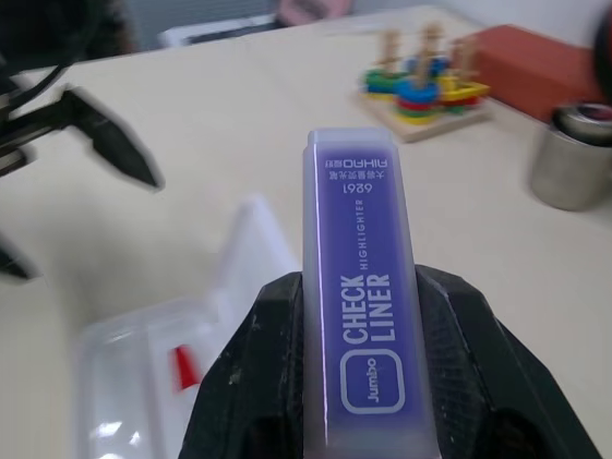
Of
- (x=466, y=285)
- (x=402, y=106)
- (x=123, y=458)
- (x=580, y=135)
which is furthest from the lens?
(x=402, y=106)

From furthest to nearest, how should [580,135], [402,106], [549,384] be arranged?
[402,106] → [580,135] → [549,384]

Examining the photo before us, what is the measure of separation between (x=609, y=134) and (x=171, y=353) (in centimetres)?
37.6

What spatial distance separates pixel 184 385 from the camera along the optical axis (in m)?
0.257

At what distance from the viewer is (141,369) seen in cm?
26.6

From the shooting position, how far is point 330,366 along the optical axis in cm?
7.9

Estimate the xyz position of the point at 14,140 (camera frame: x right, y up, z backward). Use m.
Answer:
(-0.154, 0.047, -0.229)

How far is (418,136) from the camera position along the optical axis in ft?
1.526

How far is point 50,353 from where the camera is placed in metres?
0.278

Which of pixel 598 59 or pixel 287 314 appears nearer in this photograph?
pixel 287 314

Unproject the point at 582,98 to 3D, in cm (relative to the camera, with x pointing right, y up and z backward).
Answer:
(29.7, 14.1, -44.9)

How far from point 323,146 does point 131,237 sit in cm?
29.6

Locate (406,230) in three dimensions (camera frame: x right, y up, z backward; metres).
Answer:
(0.022, 0.000, -0.095)

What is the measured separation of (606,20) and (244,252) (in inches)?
15.72

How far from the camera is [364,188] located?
0.099 meters

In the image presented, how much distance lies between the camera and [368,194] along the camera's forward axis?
9.8 centimetres

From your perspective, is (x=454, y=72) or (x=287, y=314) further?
(x=454, y=72)

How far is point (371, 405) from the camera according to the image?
0.076 m

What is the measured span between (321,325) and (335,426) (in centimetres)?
1.8

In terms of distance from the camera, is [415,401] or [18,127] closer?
[415,401]

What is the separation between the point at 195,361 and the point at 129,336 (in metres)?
0.052

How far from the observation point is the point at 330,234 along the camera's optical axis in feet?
0.304

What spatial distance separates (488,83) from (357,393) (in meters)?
0.556
